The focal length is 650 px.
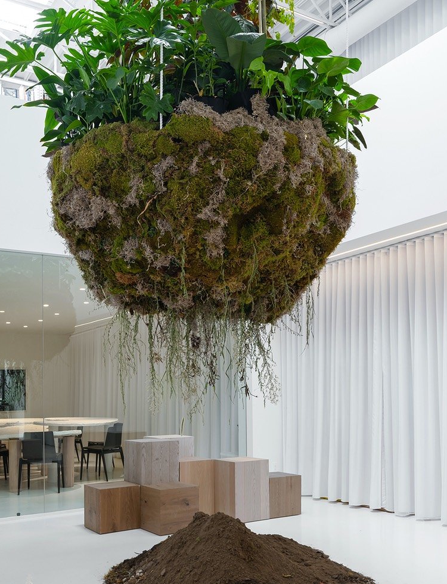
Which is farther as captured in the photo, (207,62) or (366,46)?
(366,46)

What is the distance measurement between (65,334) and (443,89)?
4261mm

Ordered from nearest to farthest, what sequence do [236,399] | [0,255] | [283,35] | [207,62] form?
[207,62], [0,255], [236,399], [283,35]

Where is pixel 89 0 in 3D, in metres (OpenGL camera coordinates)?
(-1.91, 4.14, -9.17)

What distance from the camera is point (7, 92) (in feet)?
24.1

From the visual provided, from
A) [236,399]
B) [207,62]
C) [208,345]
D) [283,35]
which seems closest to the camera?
[207,62]

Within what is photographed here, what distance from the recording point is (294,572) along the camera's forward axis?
3.98 metres

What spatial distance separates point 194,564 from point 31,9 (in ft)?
25.9

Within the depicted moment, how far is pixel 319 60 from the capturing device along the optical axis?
6.79ft

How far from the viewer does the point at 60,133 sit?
7.28 ft

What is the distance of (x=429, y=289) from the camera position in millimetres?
6166

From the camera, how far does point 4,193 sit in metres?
6.46

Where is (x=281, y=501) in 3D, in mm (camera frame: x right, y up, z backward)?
(559, -2031, -6400)

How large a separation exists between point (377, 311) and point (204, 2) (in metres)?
5.14

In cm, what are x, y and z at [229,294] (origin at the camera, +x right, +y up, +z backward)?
(2, -1, -216)

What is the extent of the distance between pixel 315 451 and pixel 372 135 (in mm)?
3534

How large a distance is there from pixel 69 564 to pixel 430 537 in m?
2.89

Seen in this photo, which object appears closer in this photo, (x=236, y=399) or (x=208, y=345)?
(x=208, y=345)

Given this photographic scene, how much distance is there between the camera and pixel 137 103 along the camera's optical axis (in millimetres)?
2036

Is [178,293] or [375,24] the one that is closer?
[178,293]

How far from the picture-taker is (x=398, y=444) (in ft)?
21.1

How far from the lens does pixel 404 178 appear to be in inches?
226

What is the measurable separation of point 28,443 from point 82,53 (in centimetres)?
502
